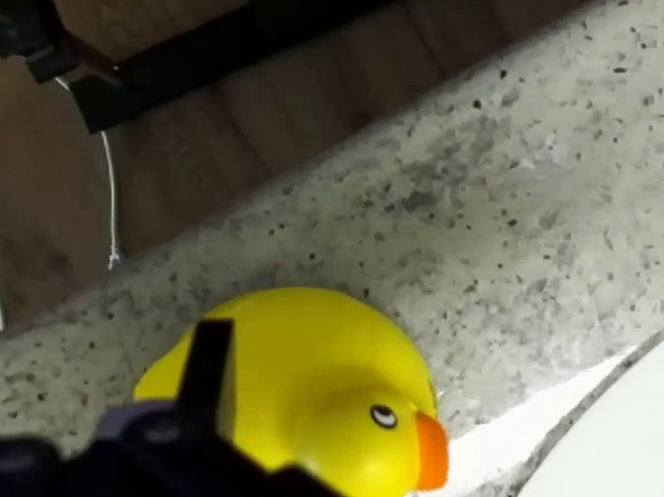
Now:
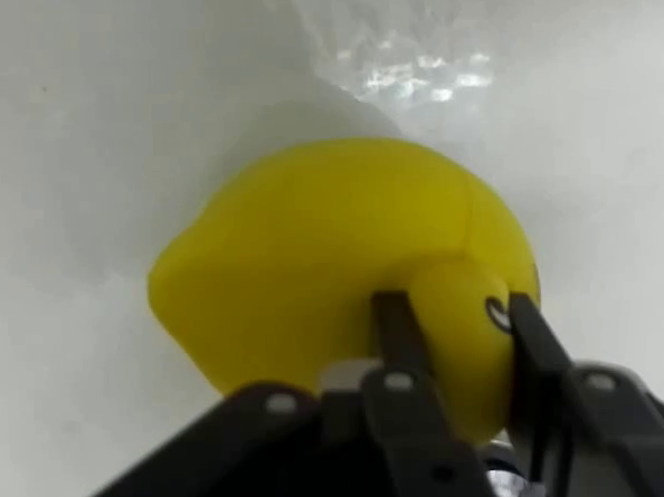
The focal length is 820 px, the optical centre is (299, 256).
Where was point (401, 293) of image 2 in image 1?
moved
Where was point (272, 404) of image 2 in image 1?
on the gripper
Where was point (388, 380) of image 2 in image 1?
on the gripper
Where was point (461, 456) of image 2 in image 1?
on the gripper
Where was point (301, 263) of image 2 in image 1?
out of view
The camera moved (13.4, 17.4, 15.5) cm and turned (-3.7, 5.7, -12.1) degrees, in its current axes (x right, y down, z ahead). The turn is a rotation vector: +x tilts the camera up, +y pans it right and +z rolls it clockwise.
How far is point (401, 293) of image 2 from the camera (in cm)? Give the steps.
In image 1: it moved, so can't triangulate
Estimated depth ≈ 16.4 cm
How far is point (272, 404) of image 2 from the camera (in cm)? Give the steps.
In image 1: it moves with the camera, so can't triangulate
Estimated depth ≈ 11.8 cm
